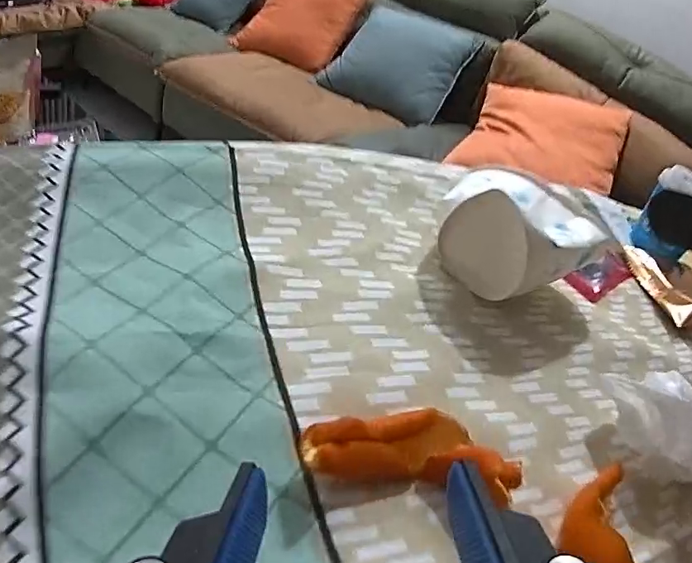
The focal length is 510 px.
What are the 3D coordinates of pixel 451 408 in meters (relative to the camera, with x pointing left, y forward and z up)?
(-0.040, 0.184, -0.047)

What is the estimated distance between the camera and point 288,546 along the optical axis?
0.127 metres

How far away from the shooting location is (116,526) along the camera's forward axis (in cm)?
11.7

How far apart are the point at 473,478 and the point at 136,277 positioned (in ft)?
0.472

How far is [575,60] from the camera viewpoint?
125.6 centimetres

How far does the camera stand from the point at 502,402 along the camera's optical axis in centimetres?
19.3

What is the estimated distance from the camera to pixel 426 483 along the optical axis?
0.512 ft

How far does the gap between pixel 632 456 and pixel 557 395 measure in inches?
1.76

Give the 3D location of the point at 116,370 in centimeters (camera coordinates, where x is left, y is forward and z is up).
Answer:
(7.5, 15.3, -2.7)

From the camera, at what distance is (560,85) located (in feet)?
4.064

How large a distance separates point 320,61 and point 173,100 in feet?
1.556

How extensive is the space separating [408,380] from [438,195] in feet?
0.470

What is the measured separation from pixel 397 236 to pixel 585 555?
175mm

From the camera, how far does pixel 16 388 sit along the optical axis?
5.27 inches

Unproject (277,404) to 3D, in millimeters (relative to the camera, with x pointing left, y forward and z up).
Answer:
(23, 164, -40)

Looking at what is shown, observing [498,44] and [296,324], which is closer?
[296,324]

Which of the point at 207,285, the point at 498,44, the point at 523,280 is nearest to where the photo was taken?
the point at 207,285

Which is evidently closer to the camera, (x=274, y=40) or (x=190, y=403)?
(x=190, y=403)

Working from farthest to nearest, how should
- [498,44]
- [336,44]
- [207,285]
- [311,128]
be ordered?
1. [336,44]
2. [498,44]
3. [311,128]
4. [207,285]

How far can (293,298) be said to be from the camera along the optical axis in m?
0.205

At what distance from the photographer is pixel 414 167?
12.15 inches

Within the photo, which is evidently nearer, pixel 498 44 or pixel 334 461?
pixel 334 461

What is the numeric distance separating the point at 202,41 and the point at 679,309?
5.543 ft
